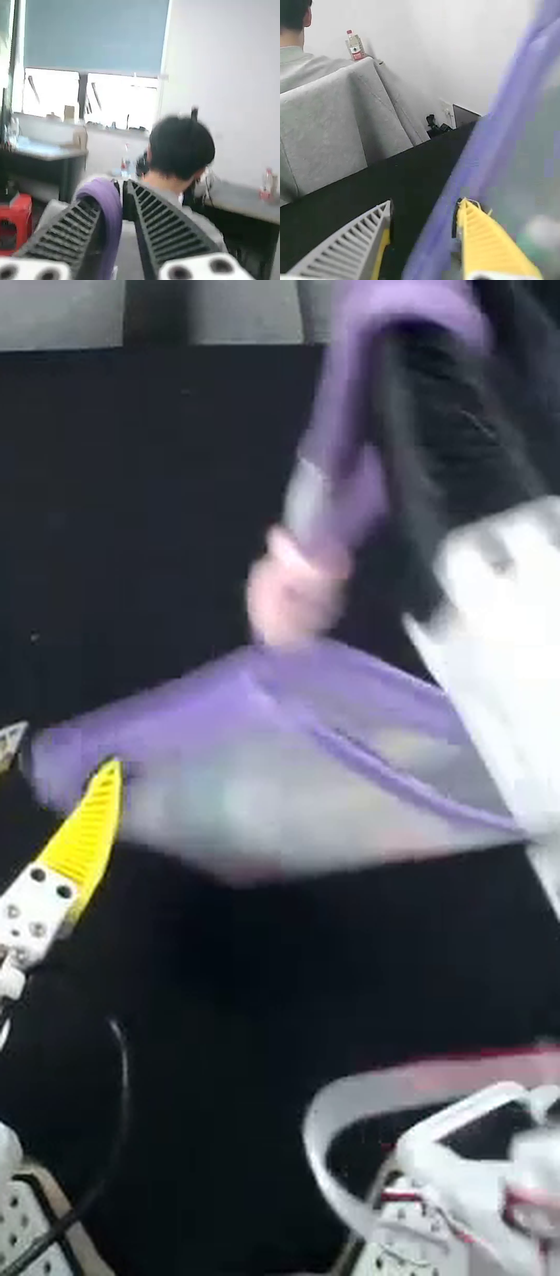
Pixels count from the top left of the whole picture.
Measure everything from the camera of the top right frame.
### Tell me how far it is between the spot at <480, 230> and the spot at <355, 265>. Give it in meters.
I get 0.047 m.

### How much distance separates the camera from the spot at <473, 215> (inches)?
Depth: 4.4 in.

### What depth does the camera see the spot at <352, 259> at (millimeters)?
It's about 84 mm away.

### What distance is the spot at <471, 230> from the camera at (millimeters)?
About 102 mm.

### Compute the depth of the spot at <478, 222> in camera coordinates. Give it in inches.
Around 4.2 in.

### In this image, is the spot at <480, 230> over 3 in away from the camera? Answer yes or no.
Yes.

